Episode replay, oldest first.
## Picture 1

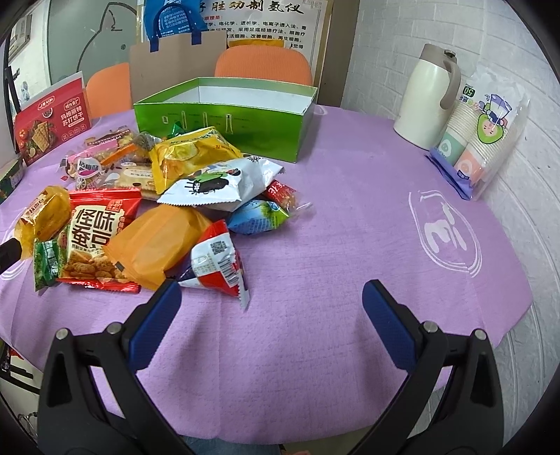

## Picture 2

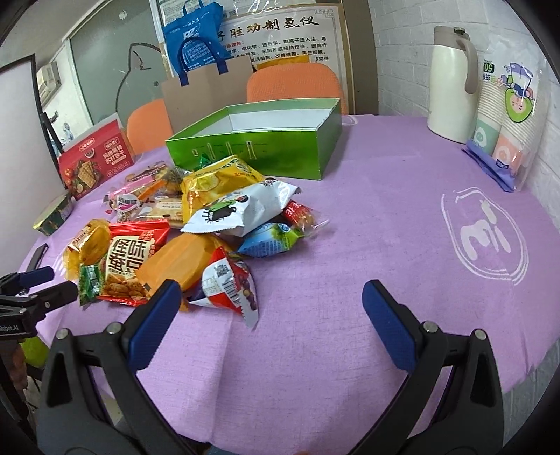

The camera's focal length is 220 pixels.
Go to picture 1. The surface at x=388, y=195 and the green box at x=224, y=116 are 9 inches apart.
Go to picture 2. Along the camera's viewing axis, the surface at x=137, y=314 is 3 inches out.
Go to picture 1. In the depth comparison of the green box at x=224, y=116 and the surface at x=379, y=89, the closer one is the green box at x=224, y=116.
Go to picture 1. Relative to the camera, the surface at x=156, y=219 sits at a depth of 6 inches.
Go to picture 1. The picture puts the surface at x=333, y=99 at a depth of 40 inches.
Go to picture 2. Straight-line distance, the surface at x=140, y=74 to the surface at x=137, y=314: 58 inches.
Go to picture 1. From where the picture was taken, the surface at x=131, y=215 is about 7 inches away.
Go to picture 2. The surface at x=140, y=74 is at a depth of 36 inches.
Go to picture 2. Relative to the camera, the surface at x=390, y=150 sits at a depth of 12 inches.
